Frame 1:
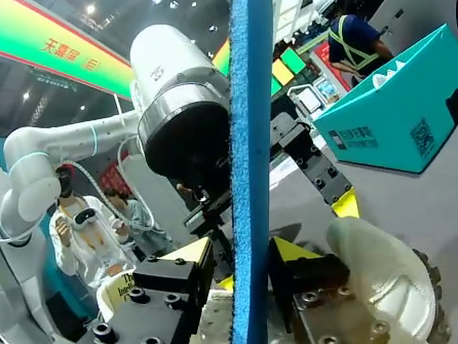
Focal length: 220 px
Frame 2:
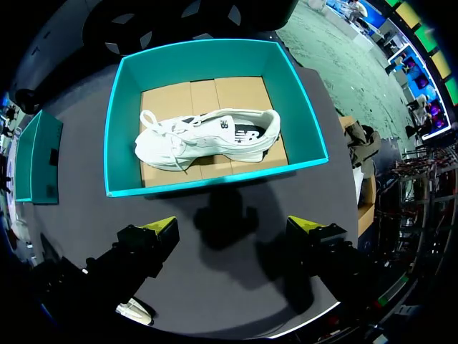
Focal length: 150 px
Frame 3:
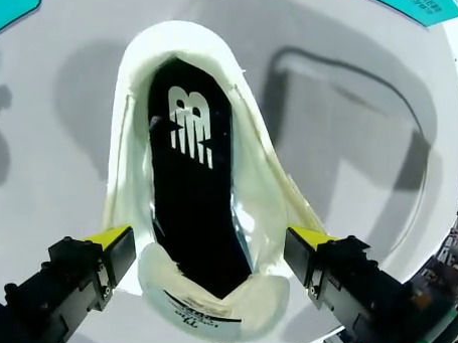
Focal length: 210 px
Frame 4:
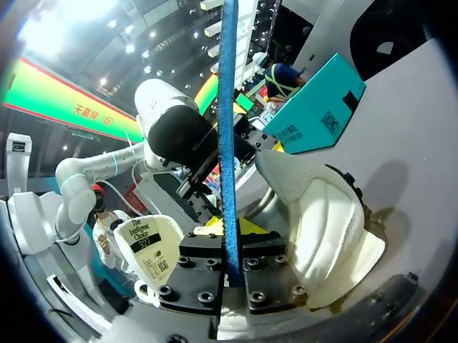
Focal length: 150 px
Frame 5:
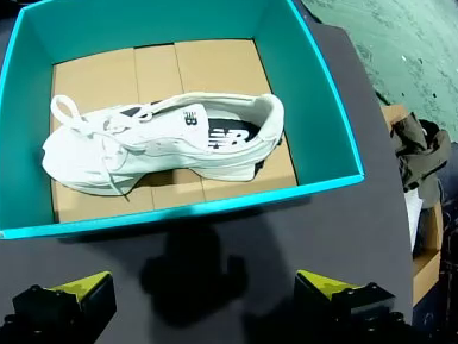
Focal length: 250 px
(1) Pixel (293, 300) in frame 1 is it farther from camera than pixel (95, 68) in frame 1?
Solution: nope
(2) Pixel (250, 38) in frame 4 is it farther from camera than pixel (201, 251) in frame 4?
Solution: yep
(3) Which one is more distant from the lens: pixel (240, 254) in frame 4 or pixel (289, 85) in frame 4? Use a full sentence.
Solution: Checking pixel (240, 254) in frame 4 against pixel (289, 85) in frame 4, the farther from the camera turns out to be pixel (289, 85) in frame 4.
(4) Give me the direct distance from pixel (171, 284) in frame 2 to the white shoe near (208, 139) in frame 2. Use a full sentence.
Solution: A string stretched from pixel (171, 284) in frame 2 to the white shoe near (208, 139) in frame 2 would measure 35.9 centimeters.
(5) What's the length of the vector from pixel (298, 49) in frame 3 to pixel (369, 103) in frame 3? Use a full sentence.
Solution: The actual distance between pixel (298, 49) in frame 3 and pixel (369, 103) in frame 3 is close to 12.2 centimeters.
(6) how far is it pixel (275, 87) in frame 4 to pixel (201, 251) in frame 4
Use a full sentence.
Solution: Pixel (275, 87) in frame 4 and pixel (201, 251) in frame 4 are 192.0 centimeters apart.
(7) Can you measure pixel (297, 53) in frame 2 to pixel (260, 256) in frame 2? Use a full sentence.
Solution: Pixel (260, 256) in frame 2 lies at a distance from pixel (297, 53) in frame 2 of about 221.7 centimeters.
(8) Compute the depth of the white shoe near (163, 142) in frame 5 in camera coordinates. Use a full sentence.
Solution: The camera sees the white shoe near (163, 142) in frame 5 at a depth of 23.7 centimeters.
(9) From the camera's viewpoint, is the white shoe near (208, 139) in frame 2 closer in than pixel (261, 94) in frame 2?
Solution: yep
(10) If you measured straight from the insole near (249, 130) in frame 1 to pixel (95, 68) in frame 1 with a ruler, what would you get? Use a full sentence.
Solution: A straight line from the insole near (249, 130) in frame 1 to pixel (95, 68) in frame 1 would be 670.3 centimeters long.
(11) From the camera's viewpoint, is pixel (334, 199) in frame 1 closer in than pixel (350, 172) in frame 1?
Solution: yep
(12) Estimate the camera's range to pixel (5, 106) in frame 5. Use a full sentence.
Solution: From the lens, pixel (5, 106) in frame 5 is about 18.0 centimeters away.
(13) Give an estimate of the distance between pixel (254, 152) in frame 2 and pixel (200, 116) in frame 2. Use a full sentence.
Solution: Measured in 3D, the distance from pixel (254, 152) in frame 2 to pixel (200, 116) in frame 2 is 11.9 centimeters.
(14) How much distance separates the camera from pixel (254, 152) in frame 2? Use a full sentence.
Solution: The depth at pixel (254, 152) in frame 2 is 27.8 centimeters.
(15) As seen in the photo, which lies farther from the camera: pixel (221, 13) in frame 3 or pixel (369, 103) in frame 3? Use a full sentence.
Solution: Seen from the camera, of pixel (221, 13) in frame 3 and pixel (369, 103) in frame 3 the further one is pixel (369, 103) in frame 3.
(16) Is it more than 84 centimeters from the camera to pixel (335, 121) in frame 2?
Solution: nope
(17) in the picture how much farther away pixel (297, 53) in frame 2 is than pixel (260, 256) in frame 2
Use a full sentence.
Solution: Subtracting the depth of pixel (260, 256) in frame 2 from that of pixel (297, 53) in frame 2 gives 116.8 centimeters.
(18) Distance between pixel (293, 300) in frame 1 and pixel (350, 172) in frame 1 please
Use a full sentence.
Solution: Pixel (293, 300) in frame 1 and pixel (350, 172) in frame 1 sit about 45.3 centimeters from each other.
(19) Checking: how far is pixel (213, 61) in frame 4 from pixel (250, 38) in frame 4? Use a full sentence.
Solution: The distance separating pixel (213, 61) in frame 4 and pixel (250, 38) in frame 4 is roughly 231.5 centimeters.
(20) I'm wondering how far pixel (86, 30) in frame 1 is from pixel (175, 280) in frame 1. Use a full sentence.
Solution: As the crow flies, pixel (175, 280) in frame 1 to pixel (86, 30) in frame 1 is 645.0 centimeters.
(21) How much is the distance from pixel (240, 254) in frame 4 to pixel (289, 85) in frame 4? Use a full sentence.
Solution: The actual distance between pixel (240, 254) in frame 4 and pixel (289, 85) in frame 4 is close to 179.9 centimeters.
